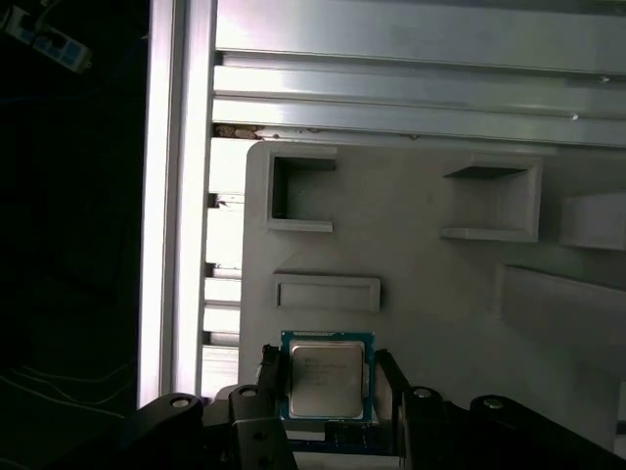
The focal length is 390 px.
In terms of distance to the camera, between the tray at (421, 295) and the cpu at (325, 376) the larger belongs to the tray.
Comparing how far point (44, 37) and point (368, 216) are from the camera, the farther is point (44, 37).
In this photo, of point (584, 323) and point (74, 267), the one closer to the camera is point (584, 323).
In this image, the depth of point (73, 437) is roughly 1116 millimeters.
The camera is separated from point (151, 420) by 93 millimeters.
Taking depth into account, the tray at (421, 295) and the cpu at (325, 376) are 87 millimeters apart.
From where the picture was taken, point (419, 43) is about 214 millimeters away.
